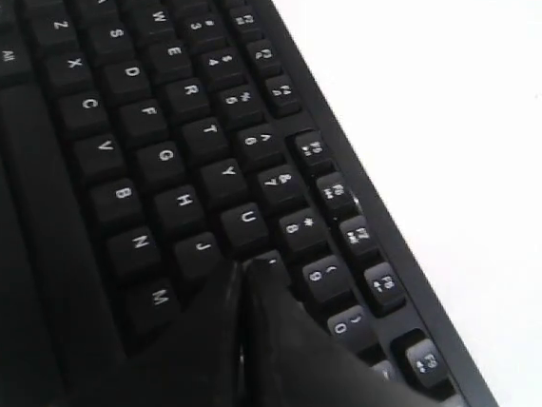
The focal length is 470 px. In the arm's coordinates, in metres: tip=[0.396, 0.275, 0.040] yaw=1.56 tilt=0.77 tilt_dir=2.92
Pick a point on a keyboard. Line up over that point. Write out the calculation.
Keyboard: at (139, 132)
Spot straight below the gripper: (219, 330)
Offset right in the image ≈ -0.032 m
Offset up in the image ≈ 0.069 m
Image right, in the arm's axes = (cos(yaw), sin(yaw)) = (cos(1.56), sin(1.56)) = (0.011, 1.000)
Image up, in the arm's axes = (-sin(yaw), cos(yaw)) = (-1.000, 0.011)
Move = offset right * image right + offset up * image up = -0.032 * (0.011, 1.000) + 0.069 * (-1.000, 0.011) = (-0.069, -0.031) m
Target = tip + move = (0.396, 0.275) + (-0.069, -0.031) = (0.327, 0.244) m
Distance to move = sqrt((-0.069)^2 + (-0.031)^2) = 0.076 m
Already lined up (within 0.02 m)? 0.076 >= 0.02, so no
